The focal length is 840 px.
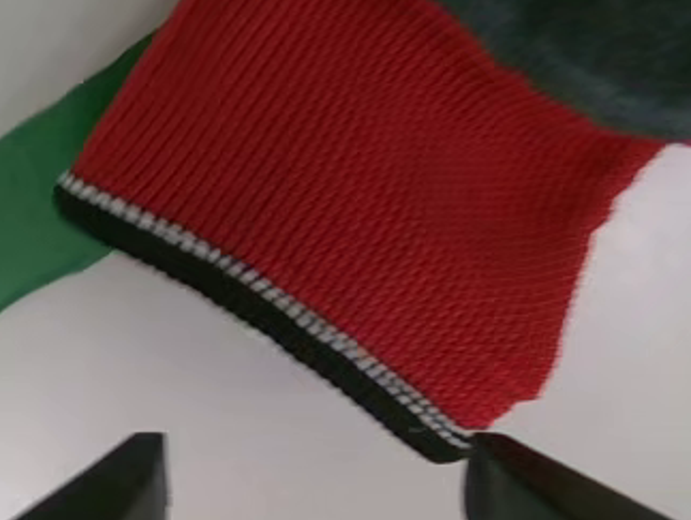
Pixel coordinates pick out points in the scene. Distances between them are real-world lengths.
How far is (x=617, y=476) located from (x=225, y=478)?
3.29 inches

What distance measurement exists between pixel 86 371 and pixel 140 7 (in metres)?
0.065

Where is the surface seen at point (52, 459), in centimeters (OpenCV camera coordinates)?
(-5.6, 3.8, 15.3)

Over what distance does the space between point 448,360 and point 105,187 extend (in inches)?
2.36

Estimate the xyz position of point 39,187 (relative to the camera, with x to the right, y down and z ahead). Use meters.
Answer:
(-0.051, -0.012, 0.134)

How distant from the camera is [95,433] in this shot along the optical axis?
0.154 metres

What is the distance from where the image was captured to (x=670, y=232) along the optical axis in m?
0.167

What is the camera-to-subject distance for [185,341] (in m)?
0.152

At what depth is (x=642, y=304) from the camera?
6.75 inches

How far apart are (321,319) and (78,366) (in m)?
0.049

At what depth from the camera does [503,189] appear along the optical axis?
0.142m

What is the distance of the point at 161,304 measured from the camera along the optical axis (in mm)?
148

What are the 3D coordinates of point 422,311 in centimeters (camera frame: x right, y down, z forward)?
(1.2, 0.8, 13.6)

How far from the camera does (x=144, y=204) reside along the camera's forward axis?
4.63 inches

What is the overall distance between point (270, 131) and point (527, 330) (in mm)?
52

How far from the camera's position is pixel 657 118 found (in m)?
0.139

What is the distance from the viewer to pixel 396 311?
136 millimetres

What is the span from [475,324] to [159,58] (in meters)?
0.064
